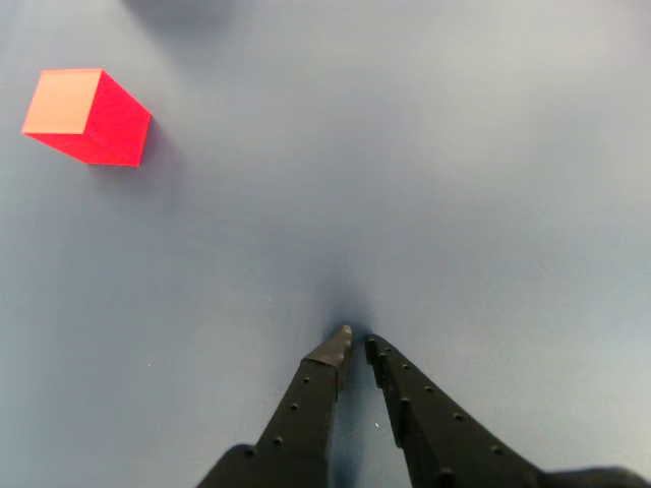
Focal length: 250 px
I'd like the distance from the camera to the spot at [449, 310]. 4.7 inches
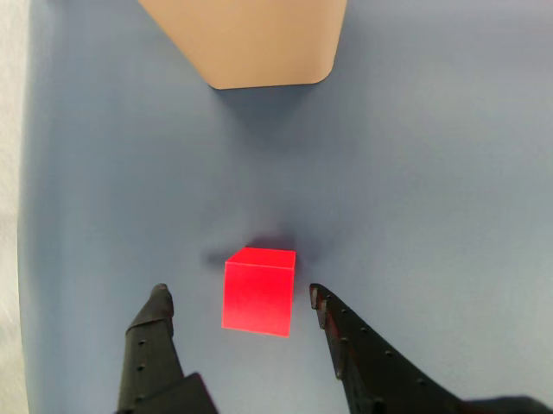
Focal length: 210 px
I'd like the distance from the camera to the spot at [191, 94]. 5.8 inches
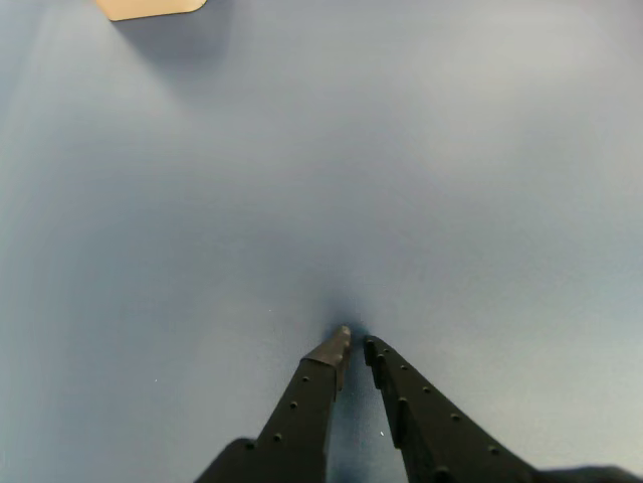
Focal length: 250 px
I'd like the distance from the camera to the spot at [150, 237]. 4.8 inches
